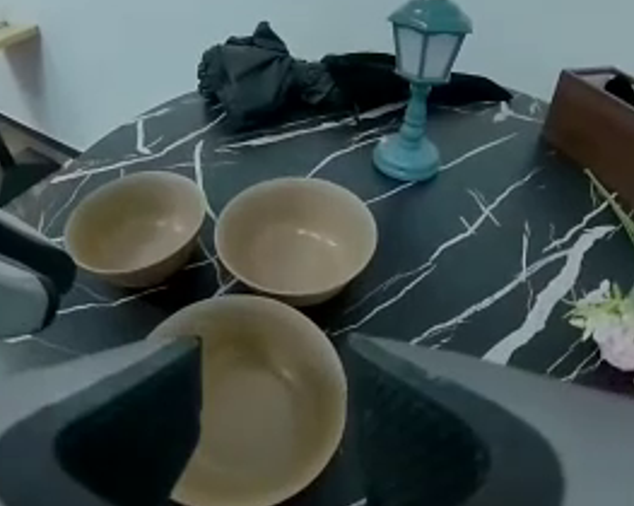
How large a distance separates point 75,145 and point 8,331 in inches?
69.77

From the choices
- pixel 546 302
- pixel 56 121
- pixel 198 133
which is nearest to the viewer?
pixel 546 302

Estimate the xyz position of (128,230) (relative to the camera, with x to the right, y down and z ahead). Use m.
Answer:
(-0.169, -0.015, 0.304)

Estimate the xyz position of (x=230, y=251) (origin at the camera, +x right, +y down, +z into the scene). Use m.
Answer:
(-0.065, 0.000, 0.270)

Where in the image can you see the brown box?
(632, 133)

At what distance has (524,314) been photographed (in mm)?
276

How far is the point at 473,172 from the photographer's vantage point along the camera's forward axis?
39.3 cm

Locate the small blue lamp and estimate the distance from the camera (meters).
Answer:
(425,83), 0.310 meters

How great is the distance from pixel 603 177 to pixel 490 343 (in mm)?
285

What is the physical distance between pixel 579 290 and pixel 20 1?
1.872m

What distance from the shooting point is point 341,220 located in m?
0.296

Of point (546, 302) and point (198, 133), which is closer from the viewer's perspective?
point (546, 302)

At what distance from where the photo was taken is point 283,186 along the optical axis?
0.300 meters

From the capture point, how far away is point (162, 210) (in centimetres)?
31.2

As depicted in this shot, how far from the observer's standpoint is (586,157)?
15.38 inches

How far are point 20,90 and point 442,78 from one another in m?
2.126

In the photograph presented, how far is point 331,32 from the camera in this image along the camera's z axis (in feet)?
2.065

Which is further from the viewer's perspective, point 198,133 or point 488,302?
point 198,133

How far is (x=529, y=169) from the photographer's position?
1.309ft
